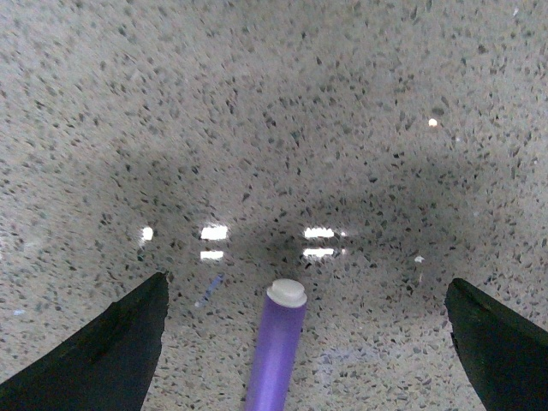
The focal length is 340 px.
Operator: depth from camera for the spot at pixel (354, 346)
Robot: Approximately 131 millimeters.
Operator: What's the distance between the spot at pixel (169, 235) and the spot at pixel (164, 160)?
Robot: Approximately 27 millimeters.
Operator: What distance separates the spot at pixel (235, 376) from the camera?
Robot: Approximately 131 millimeters.
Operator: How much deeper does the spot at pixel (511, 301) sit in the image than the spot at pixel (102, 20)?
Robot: Approximately 20 millimeters.
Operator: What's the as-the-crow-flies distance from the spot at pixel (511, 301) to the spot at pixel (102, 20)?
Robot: Approximately 180 millimeters.
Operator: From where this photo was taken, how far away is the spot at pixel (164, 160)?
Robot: Approximately 118 millimeters.
